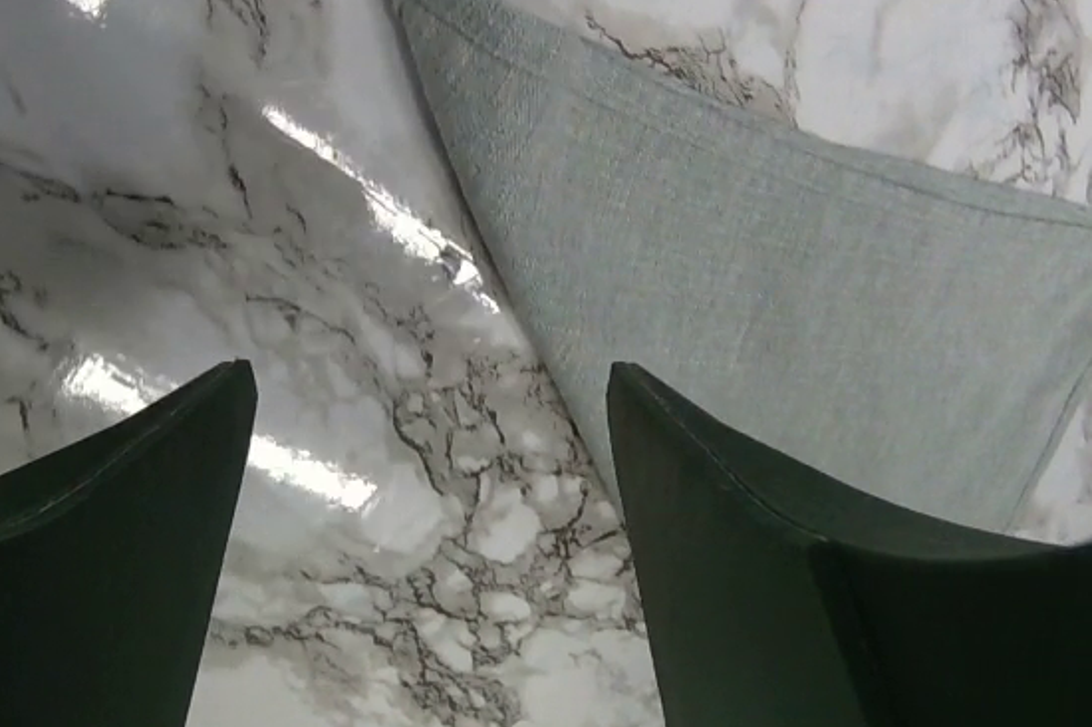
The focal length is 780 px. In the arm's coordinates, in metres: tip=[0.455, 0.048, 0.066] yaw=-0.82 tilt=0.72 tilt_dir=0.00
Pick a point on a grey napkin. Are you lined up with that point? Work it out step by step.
Grey napkin: pixel (874, 312)
Spot straight below the gripper: (337, 304)
Offset right in the picture ≈ 0.220 m
Offset up in the picture ≈ -0.050 m
Picture right, in the arm's axes = (cos(yaw), sin(yaw)) = (cos(-0.82), sin(-0.82)) = (0.682, -0.731)
Picture up, in the arm's axes = (-sin(yaw), cos(yaw)) = (0.731, 0.682)
Move = offset right * picture right + offset up * picture up = 0.220 * (0.682, -0.731) + (-0.050) * (0.731, 0.682) = (0.113, -0.195) m
Target = tip + move = (0.455, 0.048) + (0.113, -0.195) = (0.568, -0.147) m
Distance to move = sqrt(0.113^2 + (-0.195)^2) = 0.225 m
Lined up (within 0.02 m)? 0.225 >= 0.02, so no
